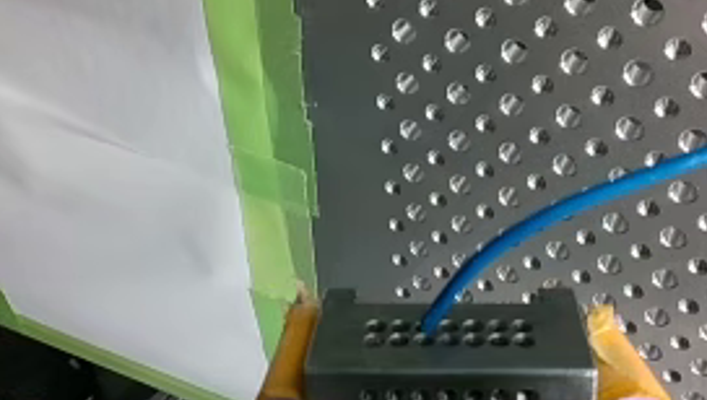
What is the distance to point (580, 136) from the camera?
257 millimetres

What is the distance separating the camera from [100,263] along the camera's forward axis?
49.2 centimetres

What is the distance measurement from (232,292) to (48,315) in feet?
0.703

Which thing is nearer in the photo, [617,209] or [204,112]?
[617,209]

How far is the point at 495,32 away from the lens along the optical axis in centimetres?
25.0

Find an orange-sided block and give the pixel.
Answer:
(453, 349)

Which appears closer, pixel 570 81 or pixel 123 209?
pixel 570 81

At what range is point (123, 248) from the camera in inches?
18.27

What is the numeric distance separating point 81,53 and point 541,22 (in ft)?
0.749

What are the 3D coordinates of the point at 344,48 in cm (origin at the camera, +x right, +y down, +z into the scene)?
(-0.3, -5.5, 28.6)

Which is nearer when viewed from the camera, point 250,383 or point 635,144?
point 635,144

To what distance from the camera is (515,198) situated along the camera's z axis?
11.41 inches

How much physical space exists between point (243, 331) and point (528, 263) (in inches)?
7.79

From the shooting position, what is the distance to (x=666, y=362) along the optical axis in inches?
11.74

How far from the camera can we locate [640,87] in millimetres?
236

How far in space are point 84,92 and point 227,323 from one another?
14.5 cm

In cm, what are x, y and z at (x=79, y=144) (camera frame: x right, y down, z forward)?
(-14.2, -2.9, 42.9)

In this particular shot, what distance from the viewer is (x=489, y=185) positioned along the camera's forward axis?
290 millimetres
